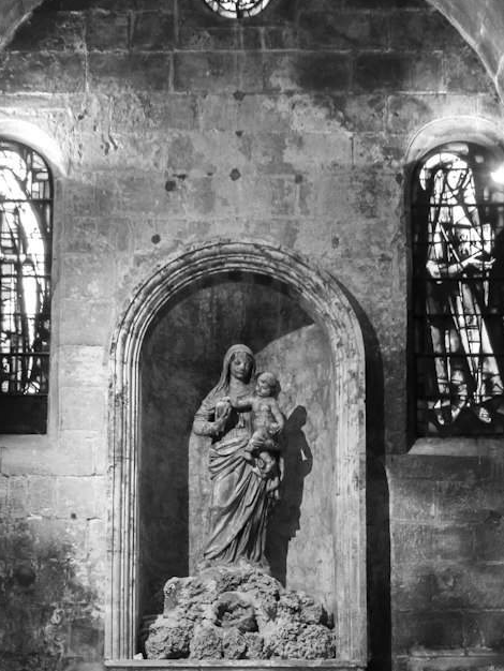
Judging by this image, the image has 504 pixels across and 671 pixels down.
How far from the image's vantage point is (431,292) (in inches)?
445

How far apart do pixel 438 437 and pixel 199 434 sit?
1.69m

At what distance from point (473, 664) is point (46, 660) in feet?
9.48

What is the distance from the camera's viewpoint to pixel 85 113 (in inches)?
451

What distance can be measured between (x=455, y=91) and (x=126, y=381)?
3.21 meters

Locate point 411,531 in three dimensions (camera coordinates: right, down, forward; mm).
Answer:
(1095, 1342, 10610)

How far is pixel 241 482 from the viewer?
1069cm

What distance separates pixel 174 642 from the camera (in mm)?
10206

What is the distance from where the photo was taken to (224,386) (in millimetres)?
11113

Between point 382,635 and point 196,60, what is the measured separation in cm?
438

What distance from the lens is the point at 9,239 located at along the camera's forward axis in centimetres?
1138

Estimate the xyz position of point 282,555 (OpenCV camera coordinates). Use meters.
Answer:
(0.22, 1.58, 11.05)

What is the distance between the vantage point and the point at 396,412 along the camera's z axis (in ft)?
35.6

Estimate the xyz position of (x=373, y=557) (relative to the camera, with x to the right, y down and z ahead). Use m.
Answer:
(0.84, 1.52, 10.57)

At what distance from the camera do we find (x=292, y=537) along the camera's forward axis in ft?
36.3

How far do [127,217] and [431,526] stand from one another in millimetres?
3099

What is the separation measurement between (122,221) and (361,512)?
8.95ft

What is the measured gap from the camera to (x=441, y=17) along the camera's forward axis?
11.6m
